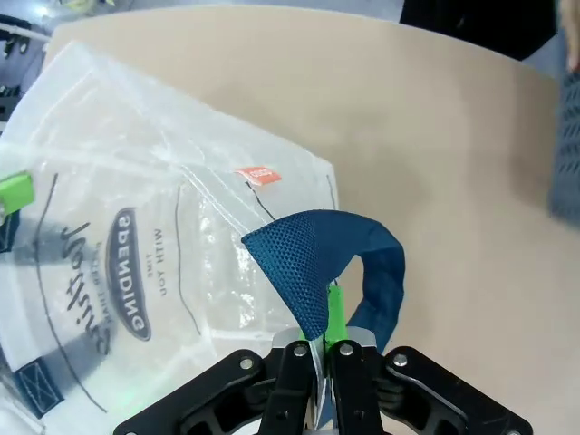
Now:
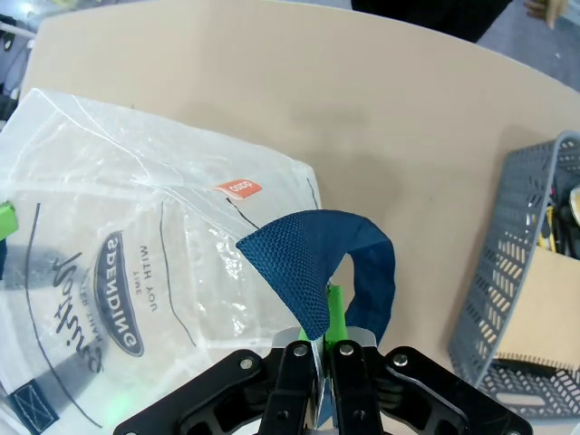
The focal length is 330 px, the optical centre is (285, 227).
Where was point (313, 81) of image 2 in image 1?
[333, 80]
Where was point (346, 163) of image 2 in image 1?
[367, 161]
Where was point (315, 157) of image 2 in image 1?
[338, 152]
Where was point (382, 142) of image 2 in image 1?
[402, 140]
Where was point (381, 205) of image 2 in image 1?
[401, 202]
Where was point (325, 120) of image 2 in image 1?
[346, 118]
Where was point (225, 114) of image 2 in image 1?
[248, 114]
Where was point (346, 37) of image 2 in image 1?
[364, 37]
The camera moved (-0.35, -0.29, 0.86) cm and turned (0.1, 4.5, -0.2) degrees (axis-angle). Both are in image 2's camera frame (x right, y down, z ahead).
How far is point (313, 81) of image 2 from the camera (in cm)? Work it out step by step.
In image 1: (333, 80)
Lens distortion: too large to triangulate
Depth by eye ≈ 38.8 cm
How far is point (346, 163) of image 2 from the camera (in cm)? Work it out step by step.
In image 1: (367, 161)
Lens distortion: small
With the camera's turn undone = (367, 161) rotated by (-0.1, -4.5, 0.2) degrees = (340, 163)
Parallax in x = 340 − 346 = -6 px, too small to triangulate
Depth by eye ≈ 38.7 cm
